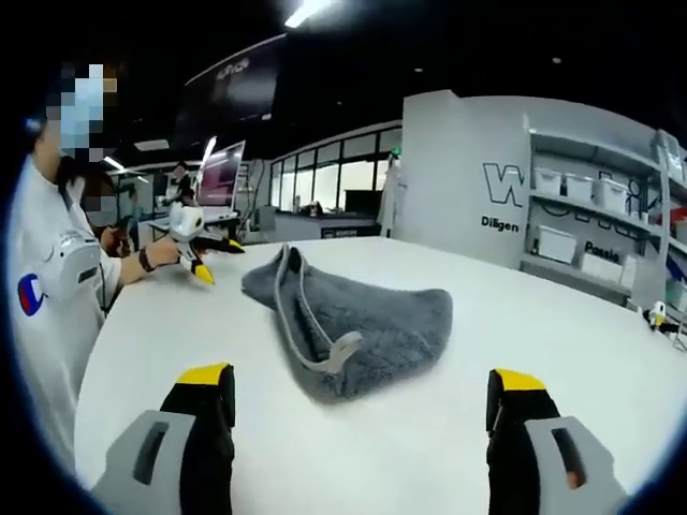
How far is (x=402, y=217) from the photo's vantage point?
113.03 inches

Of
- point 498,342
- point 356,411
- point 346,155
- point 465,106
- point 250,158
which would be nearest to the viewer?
point 356,411

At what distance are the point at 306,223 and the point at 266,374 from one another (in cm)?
244.4

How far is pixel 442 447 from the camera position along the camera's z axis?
0.433ft

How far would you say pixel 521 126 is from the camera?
5.460 feet

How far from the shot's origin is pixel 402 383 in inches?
8.47

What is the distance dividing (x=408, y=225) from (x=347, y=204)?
1686 mm

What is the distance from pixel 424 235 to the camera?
8.953 feet

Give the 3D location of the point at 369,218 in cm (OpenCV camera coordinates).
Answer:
(15.9, -63.4, 281.4)

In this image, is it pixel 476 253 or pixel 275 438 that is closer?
pixel 275 438

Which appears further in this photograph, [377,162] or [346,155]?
[346,155]

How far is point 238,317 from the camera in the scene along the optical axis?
0.316m

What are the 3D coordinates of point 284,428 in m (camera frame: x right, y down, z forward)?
(-0.060, 0.134, 0.147)

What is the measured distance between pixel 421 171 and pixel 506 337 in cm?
270.6

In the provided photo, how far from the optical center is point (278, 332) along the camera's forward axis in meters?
0.294

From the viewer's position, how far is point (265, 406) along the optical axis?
16.7 cm

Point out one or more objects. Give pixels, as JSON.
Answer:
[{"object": "white short-sleeved shirt", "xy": [49, 311]}]

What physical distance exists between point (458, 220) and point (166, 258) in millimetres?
2685
